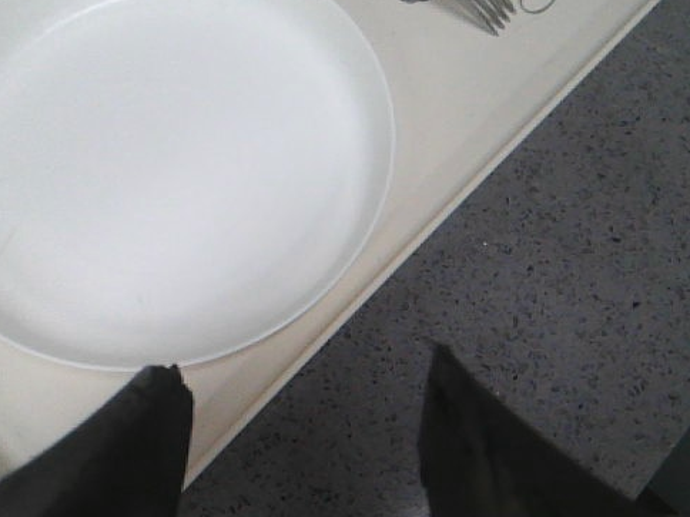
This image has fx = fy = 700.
Ranking the spot at (29, 452) and the spot at (349, 87) by depth, the farther comes out as the spot at (349, 87).
The spot at (338, 315) has a depth from the camera of 25.4 centimetres.
The camera sees the spot at (397, 499) at a depth of 23.6 centimetres.
For the spot at (491, 6) versus the spot at (619, 418), closer to the camera is the spot at (619, 418).
From the spot at (491, 6) to the spot at (29, 452) it is 25.9 centimetres.
From the lens, the spot at (416, 460) is about 23.9 centimetres away.
